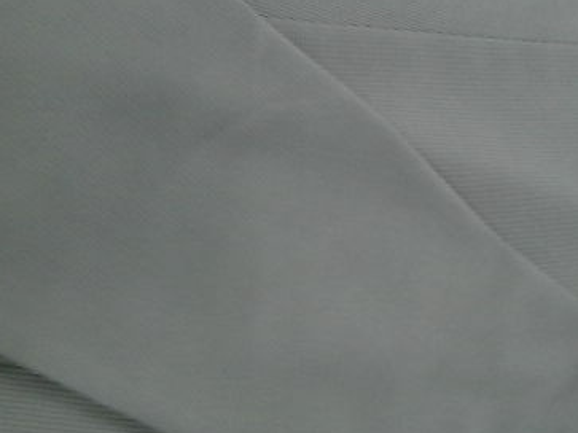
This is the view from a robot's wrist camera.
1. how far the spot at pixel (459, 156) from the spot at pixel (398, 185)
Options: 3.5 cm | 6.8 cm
3.5 cm
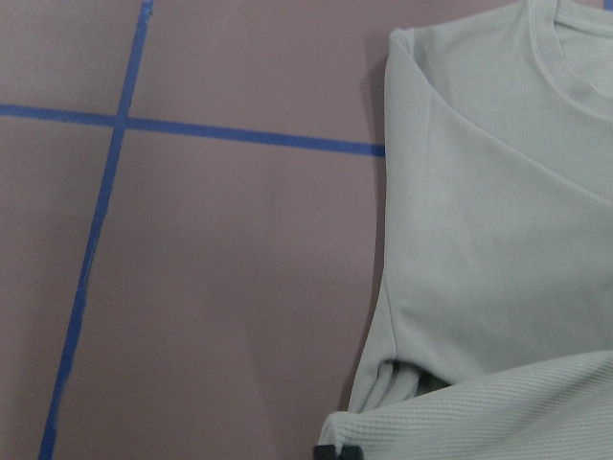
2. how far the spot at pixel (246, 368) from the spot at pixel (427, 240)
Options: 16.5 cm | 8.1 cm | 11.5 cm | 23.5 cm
16.5 cm
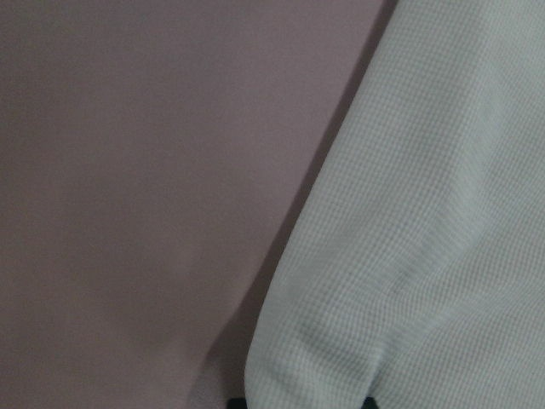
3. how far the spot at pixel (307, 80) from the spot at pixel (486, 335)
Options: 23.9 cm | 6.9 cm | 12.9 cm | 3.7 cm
12.9 cm
